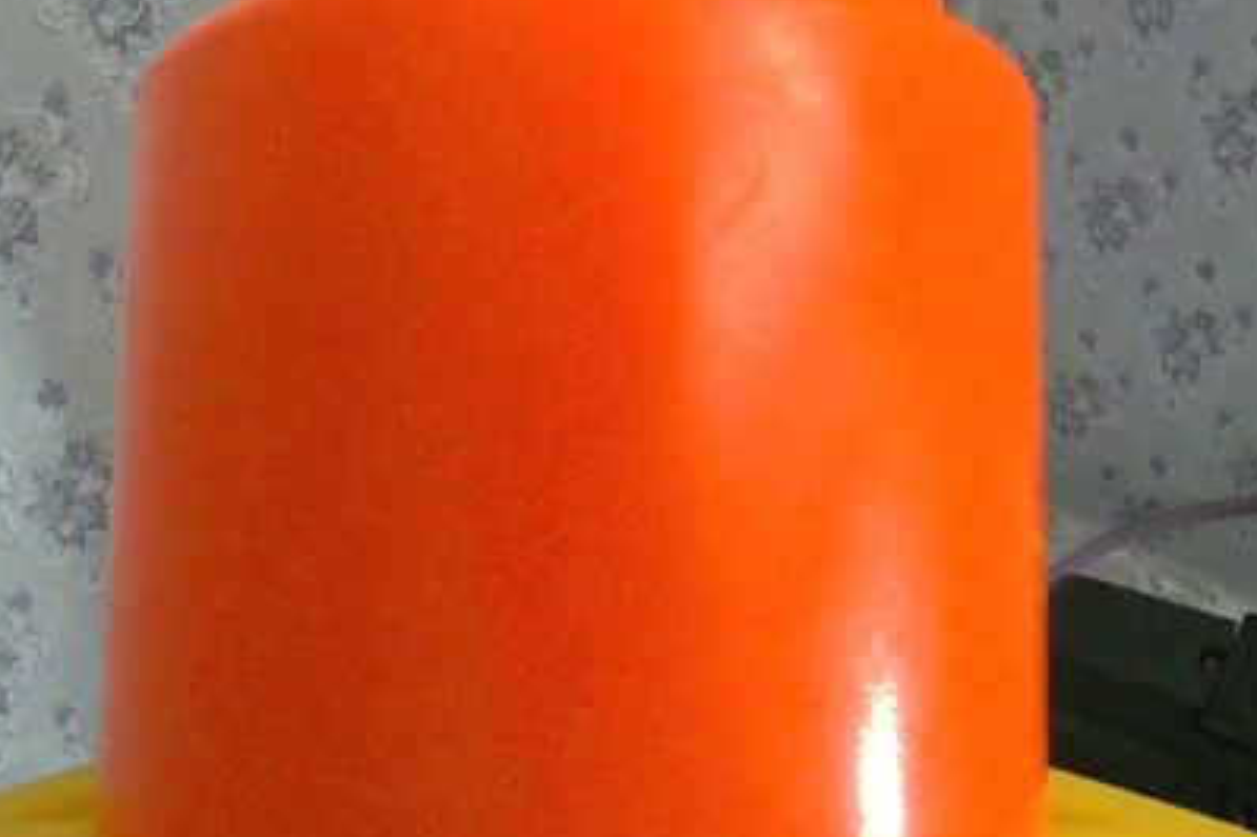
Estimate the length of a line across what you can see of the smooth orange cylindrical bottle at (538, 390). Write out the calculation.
Actual span ≈ 4.9 cm
Edges: (124, 390), (1040, 390)
Apparent span = 1040 - 124 = 916 px
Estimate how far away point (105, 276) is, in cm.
48.0
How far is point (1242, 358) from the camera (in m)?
0.69
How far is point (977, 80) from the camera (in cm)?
6.3
